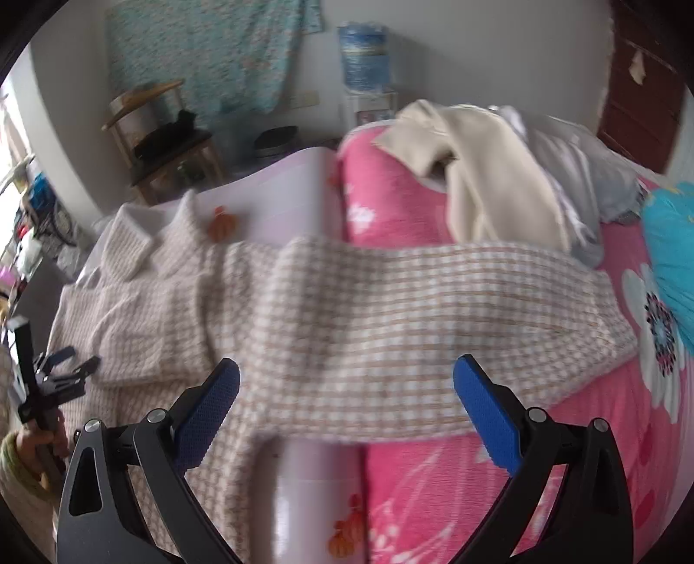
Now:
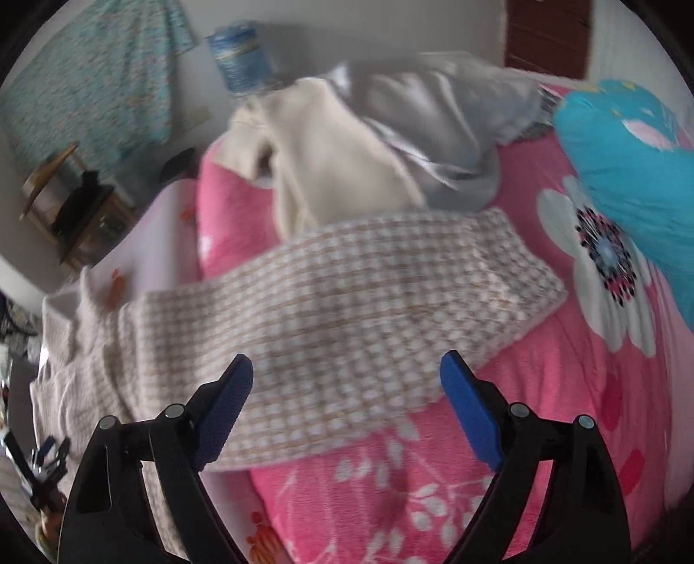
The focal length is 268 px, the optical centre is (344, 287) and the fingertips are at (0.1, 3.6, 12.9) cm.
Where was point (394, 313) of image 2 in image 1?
[543, 327]
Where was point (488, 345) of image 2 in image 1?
[594, 369]
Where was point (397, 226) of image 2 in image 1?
[554, 261]
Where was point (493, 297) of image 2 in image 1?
[599, 336]
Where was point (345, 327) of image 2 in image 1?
[511, 327]
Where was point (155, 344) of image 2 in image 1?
[305, 291]
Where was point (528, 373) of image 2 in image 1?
[605, 401]
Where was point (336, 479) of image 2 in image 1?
[476, 459]
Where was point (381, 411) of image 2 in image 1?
[530, 401]
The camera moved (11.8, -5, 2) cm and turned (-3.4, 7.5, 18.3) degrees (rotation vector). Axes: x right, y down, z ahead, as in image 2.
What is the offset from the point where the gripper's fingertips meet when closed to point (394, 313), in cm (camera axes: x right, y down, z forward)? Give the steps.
In image 1: (543, 327)
Lens distortion: too large to triangulate
Depth ≈ 18.7 cm
Right of the camera = (x − centre x) × depth ÷ focal length = (394 − 344) × 18.7 ÷ 268 = 3.5 cm
Down from the camera = (y − centre y) × depth ÷ focal length = (313 − 287) × 18.7 ÷ 268 = 1.8 cm
Offset = (right, down, depth) − fingertips = (3.5, 1.8, 18.7) − (0.1, 3.6, 12.9) = (3.4, -1.8, 5.8) cm
Would closing now pinch that exact spot? no
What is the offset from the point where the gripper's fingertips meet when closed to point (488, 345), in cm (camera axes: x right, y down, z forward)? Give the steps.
In image 1: (594, 369)
Lens distortion: too large to triangulate
Depth ≈ 16.3 cm
Right of the camera ≈ 10.0 cm
Down from the camera ≈ 4.0 cm
Offset = (right, down, depth) − fingertips = (10.0, 4.0, 16.3) − (0.1, 3.6, 12.9) = (9.9, 0.4, 3.4) cm
Would closing now pinch that exact spot? no
